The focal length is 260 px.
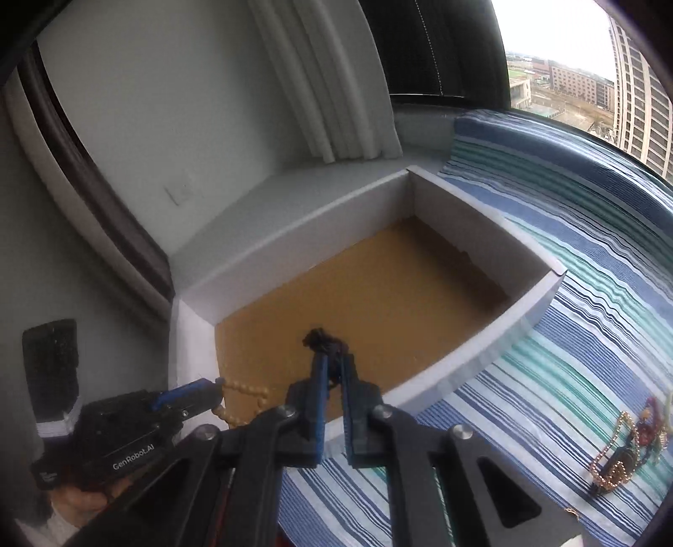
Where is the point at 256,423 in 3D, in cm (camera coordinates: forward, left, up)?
(7.5, 2.5, -4.4)

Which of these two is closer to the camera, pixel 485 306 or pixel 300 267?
pixel 485 306

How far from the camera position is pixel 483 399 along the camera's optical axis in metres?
0.245

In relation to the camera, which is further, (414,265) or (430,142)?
(430,142)

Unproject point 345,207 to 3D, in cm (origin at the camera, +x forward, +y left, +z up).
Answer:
(40.7, -2.2, 13.5)

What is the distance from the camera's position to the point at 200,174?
70.0 centimetres

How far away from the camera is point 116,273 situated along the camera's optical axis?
1.853 feet

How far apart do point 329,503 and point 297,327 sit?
25.6 centimetres

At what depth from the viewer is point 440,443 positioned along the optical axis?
0.217 feet

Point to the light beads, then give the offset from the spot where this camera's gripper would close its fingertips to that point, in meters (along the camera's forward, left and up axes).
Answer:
(248, 398), offset (0.209, 0.122, -0.120)

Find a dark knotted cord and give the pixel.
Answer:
[322, 341]

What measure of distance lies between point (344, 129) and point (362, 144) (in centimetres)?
6.9

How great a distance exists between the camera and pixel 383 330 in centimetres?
34.2

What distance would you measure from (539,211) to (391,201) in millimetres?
313

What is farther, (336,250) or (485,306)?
(336,250)

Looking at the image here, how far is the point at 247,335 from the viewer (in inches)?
16.15

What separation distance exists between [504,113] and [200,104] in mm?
864

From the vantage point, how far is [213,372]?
1.220 ft

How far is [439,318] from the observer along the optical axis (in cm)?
32.5
